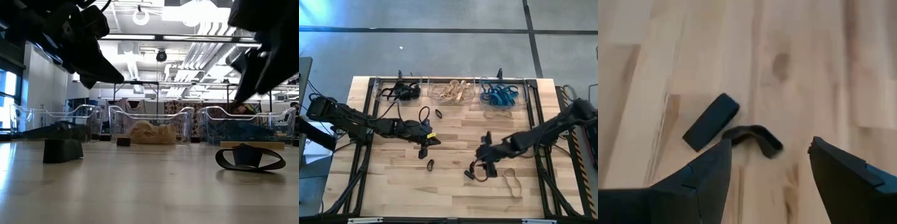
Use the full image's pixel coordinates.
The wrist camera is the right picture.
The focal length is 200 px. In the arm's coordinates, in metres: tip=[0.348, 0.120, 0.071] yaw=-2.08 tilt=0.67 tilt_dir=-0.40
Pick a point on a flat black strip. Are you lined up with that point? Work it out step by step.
Flat black strip: at (711, 122)
Spot straight below the gripper: (773, 157)
Gap right in the image ~ -0.053 m
Gap up in the image ~ 0.030 m
Image right, in the arm's axes = (cos(yaw), sin(yaw)) = (cos(-2.08), sin(-2.08)) = (-0.487, -0.873)
Image up, in the arm's axes = (-sin(yaw), cos(yaw)) = (0.873, -0.487)
Move = gap right * image right + gap up * image up = -0.053 * (-0.487, -0.873) + 0.030 * (0.873, -0.487) = (0.052, 0.032) m
Target = tip + move = (0.348, 0.120) + (0.052, 0.032) = (0.400, 0.152) m
Length of the move = sqrt(0.052**2 + 0.032**2) = 0.061 m
Lined up (within 0.02 m)? 0.061 >= 0.02, so no
